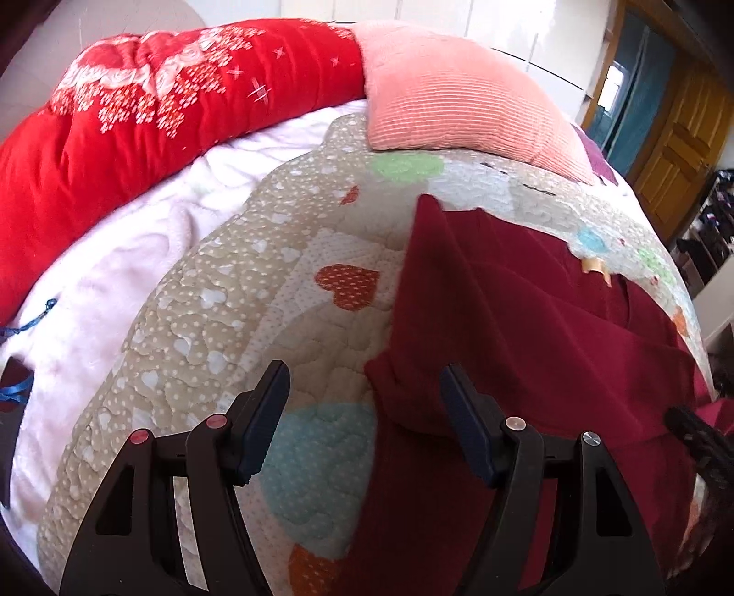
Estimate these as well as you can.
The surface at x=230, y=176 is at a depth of 273 mm.
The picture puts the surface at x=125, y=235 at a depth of 213 mm.
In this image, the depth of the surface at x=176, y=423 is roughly 126 mm.
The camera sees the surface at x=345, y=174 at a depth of 283 mm.
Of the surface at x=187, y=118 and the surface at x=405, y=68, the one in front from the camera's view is the surface at x=187, y=118.
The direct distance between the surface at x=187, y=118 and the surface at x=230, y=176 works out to 92 mm.
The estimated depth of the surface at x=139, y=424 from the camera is 118 mm.
